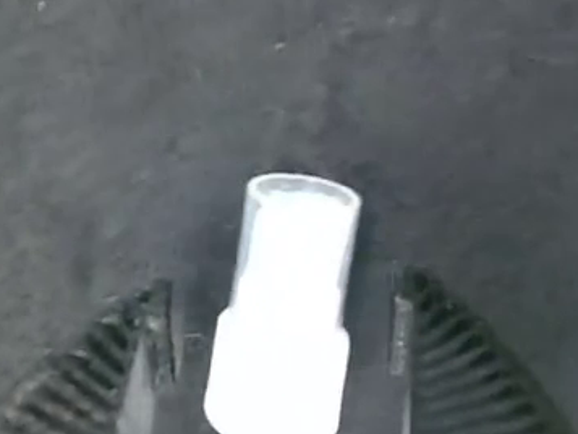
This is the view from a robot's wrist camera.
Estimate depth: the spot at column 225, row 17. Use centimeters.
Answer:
Estimated at 11.4 cm.
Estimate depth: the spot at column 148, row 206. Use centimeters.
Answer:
Estimated at 12.5 cm.
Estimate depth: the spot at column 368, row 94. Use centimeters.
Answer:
Estimated at 12.2 cm.
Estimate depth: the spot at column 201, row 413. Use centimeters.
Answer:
Estimated at 14.2 cm.
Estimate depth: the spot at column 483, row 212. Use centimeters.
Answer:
Estimated at 13.3 cm.
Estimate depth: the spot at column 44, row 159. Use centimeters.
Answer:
Estimated at 11.9 cm.
